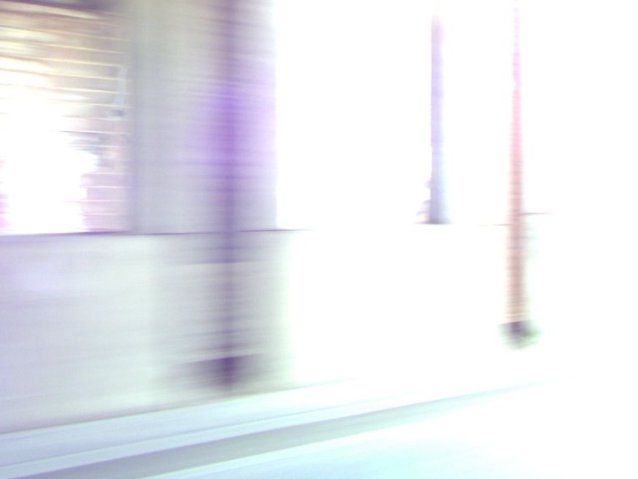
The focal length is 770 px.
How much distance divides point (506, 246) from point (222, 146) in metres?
3.29

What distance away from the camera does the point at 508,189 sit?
757cm

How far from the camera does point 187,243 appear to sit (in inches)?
210

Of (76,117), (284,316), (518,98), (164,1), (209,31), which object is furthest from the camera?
(76,117)

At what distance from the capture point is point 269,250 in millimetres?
5602

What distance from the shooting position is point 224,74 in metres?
5.36

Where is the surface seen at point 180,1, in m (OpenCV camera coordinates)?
(-0.90, -1.51, 4.96)

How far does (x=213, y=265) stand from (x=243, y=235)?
0.41 m

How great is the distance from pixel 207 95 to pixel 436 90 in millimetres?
2525

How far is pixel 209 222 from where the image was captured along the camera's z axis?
5.33 meters

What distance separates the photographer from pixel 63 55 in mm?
10869

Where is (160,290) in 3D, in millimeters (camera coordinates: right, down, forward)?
(-1021, 327, 4965)

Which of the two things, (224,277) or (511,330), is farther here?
(511,330)

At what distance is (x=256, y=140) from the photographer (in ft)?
18.2

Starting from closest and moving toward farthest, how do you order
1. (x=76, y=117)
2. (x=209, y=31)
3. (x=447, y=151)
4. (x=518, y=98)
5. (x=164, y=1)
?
(x=164, y=1) → (x=209, y=31) → (x=447, y=151) → (x=518, y=98) → (x=76, y=117)

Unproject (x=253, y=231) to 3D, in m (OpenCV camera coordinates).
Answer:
(-0.48, -0.06, 5.69)

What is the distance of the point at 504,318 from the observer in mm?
7661

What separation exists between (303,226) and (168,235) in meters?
1.19

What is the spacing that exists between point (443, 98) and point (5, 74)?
649 cm

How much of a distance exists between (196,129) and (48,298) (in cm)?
155

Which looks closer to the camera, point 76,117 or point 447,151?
point 447,151

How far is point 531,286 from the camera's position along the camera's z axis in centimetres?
772

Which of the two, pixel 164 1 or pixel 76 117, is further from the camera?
pixel 76 117
